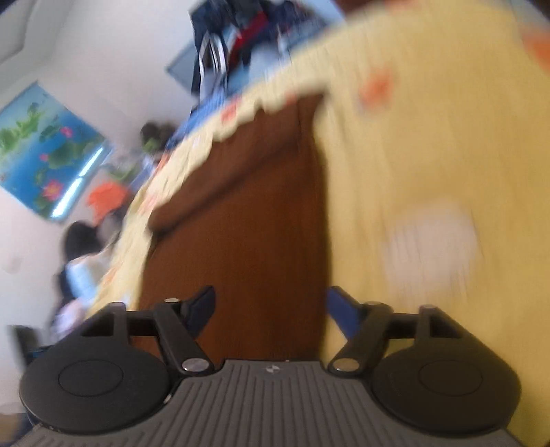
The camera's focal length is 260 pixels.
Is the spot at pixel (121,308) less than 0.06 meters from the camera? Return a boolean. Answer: false
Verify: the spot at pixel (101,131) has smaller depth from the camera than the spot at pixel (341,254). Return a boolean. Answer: false
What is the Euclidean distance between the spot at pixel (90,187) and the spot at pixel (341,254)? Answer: 2.795 meters
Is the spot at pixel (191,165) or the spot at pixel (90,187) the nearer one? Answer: the spot at pixel (191,165)
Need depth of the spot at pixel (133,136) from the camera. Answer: 2.729 meters
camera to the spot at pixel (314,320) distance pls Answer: 0.181 meters
